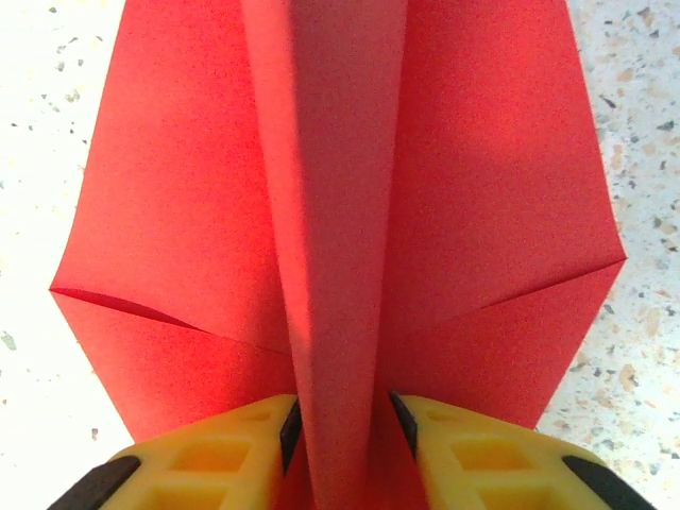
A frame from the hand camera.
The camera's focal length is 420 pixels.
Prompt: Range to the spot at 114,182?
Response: It's about 3.5 in away.

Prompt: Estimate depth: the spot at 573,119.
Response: Somewhere near 3.3 in.

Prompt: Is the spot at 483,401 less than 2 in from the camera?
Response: no

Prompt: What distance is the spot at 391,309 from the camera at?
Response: Somewhere near 3.5 in.

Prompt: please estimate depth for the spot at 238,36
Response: 3.3 in from the camera.

